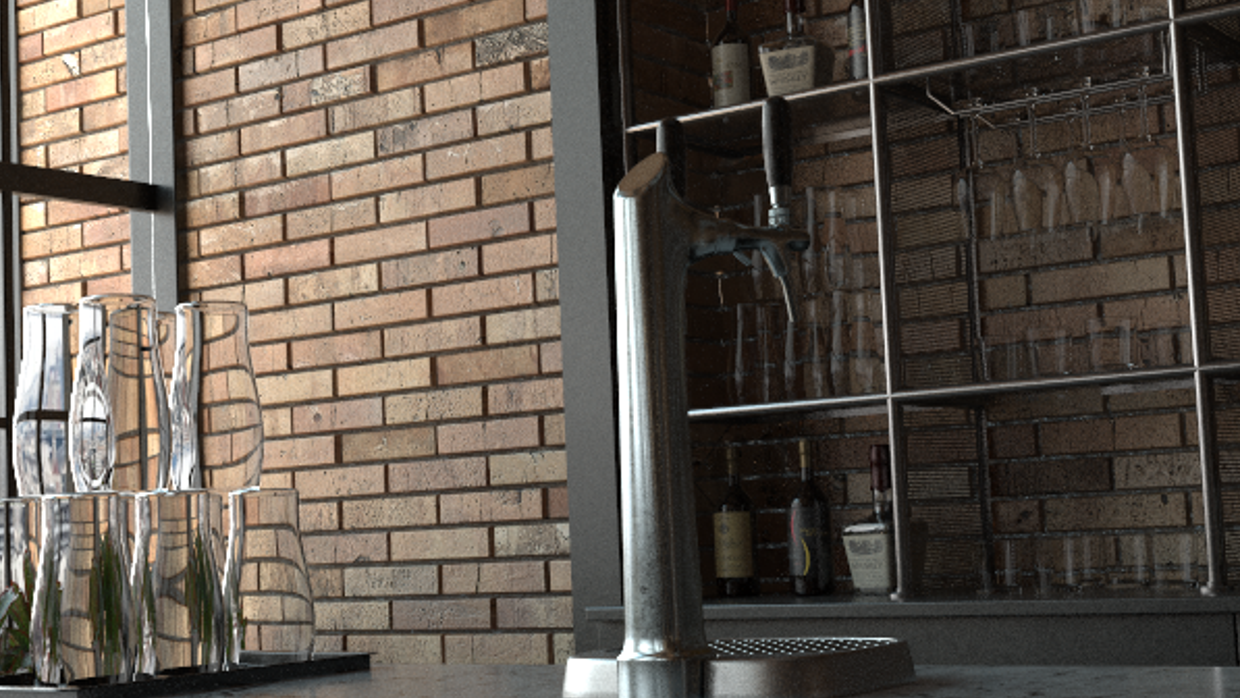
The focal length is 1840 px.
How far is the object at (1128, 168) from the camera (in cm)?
329.7
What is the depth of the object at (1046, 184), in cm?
321.6
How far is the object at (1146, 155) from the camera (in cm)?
310.2
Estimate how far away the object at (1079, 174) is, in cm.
316.1
